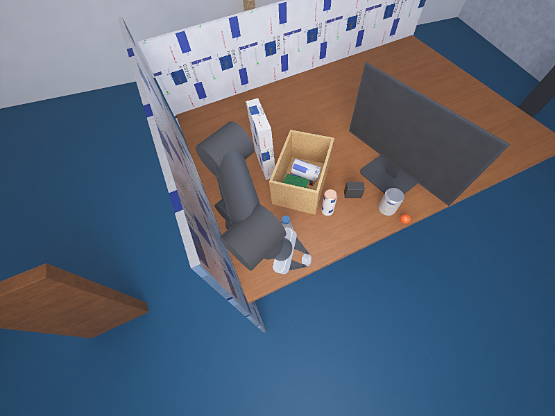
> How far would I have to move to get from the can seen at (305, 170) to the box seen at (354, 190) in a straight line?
I'd say 8.9 in.
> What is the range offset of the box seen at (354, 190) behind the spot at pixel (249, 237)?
I'd say 23.4 in.
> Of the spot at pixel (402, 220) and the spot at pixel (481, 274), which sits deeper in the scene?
Farther: the spot at pixel (481, 274)
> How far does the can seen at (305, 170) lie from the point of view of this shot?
43.3 in.
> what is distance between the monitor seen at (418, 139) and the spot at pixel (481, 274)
58.3 in
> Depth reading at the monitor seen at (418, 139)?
That's 38.1 in.
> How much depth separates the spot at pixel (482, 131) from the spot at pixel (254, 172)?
Depth difference is 20.1 in.
